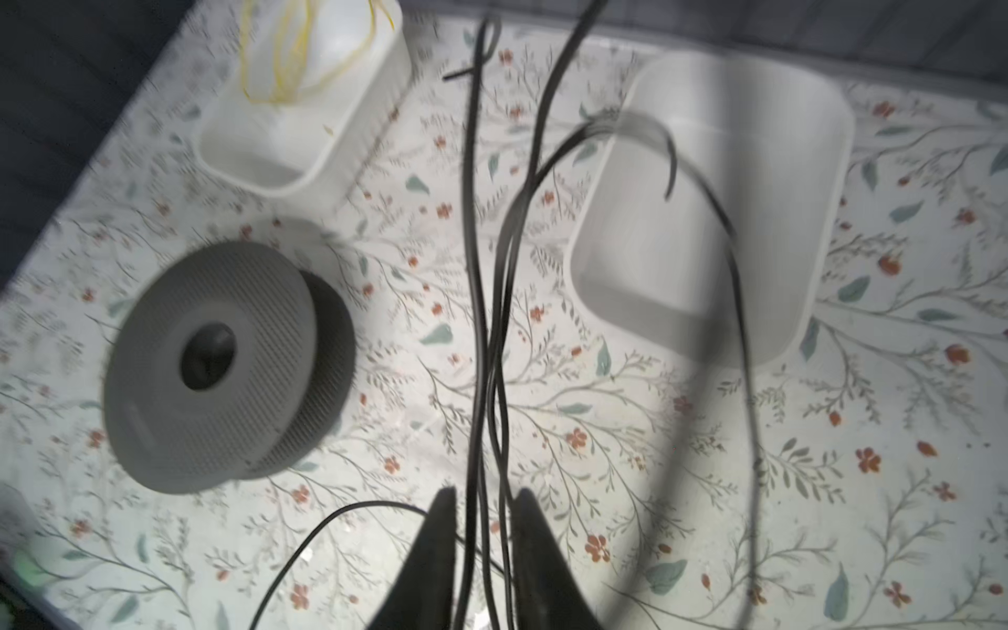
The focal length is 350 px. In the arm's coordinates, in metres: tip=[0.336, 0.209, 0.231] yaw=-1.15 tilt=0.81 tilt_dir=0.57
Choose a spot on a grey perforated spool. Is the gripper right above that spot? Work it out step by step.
Grey perforated spool: at (208, 360)
Going straight down, the gripper lands at: (521, 460)
Error right in the image: about -0.267 m
Error up in the image: about 0.078 m
Image right, in the arm's axes = (cos(yaw), sin(yaw)) = (cos(-1.15), sin(-1.15)) = (0.408, -0.913)
Image up, in the arm's axes = (-sin(yaw), cos(yaw)) = (0.913, 0.408)
Move = error right * image right + error up * image up = -0.267 * (0.408, -0.913) + 0.078 * (0.913, 0.408) = (-0.038, 0.276) m
Target = tip + move = (0.336, 0.209) + (-0.038, 0.276) = (0.298, 0.485) m
Length of the move = sqrt((-0.038)^2 + 0.276^2) = 0.279 m
Lined up (within 0.02 m)? 0.279 >= 0.02, so no
